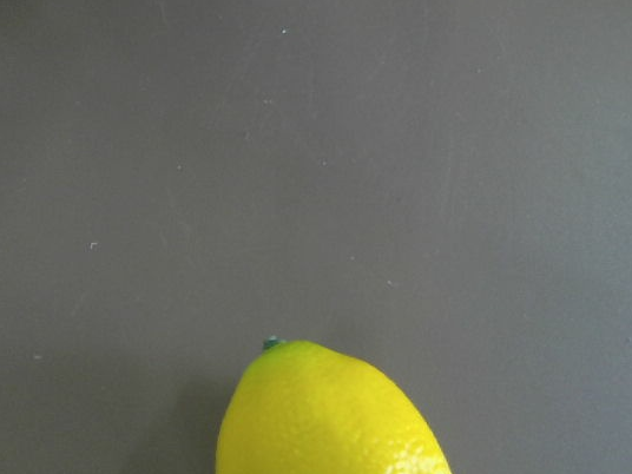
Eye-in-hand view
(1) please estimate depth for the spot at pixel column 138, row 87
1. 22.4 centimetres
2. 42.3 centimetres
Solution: 1
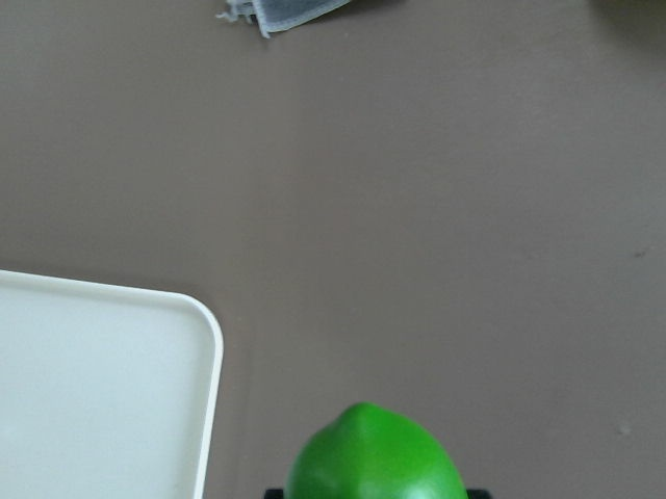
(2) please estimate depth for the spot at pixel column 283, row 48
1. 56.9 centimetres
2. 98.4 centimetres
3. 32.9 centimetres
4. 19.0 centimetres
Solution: 3
